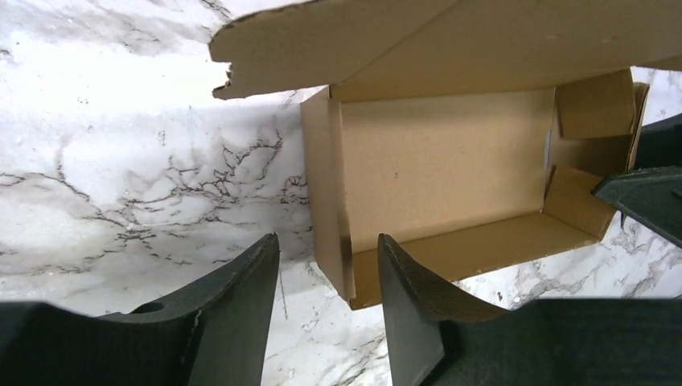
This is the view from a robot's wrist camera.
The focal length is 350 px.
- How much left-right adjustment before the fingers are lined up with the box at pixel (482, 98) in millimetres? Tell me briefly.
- For the box: 96 mm to the right.
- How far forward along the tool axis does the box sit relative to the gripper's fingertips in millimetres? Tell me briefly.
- 109 mm in the pointing direction.
